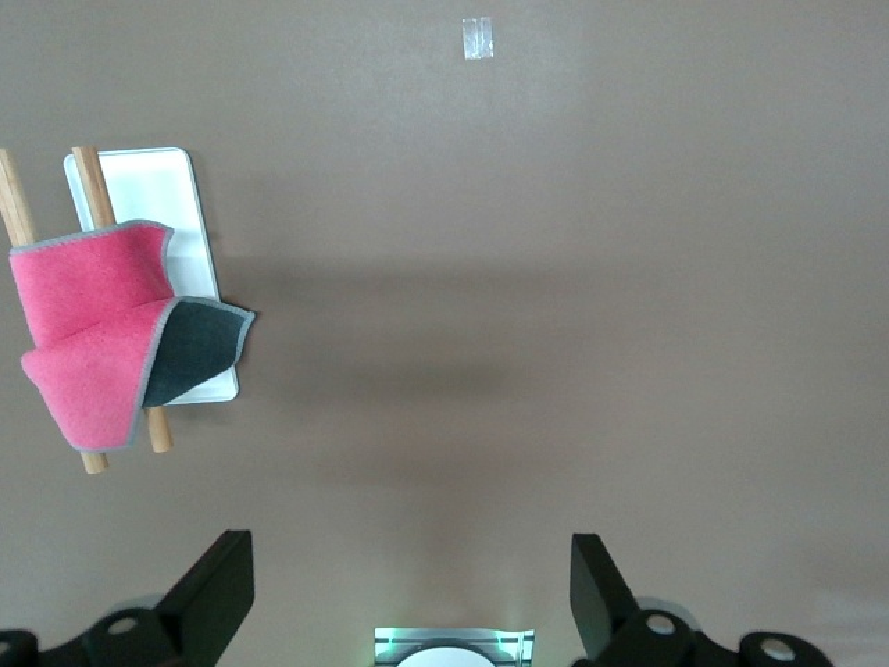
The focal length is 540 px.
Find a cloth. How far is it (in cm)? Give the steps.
Position in the image: (121, 346)
Edge pixels: (53, 239), (175, 396)
Apparent size = sqrt((175 - 53)^2 + (396 - 239)^2) = 199 px
Physical size: about 14.6 cm
Depth = focal length * physical size / apparent size = 540 * 14.6 / 199 = 39.6 cm
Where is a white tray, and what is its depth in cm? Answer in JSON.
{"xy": [149, 181], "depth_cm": 47.3}
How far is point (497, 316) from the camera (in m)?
0.525
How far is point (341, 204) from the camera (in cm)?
48.8
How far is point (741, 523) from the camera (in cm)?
61.2
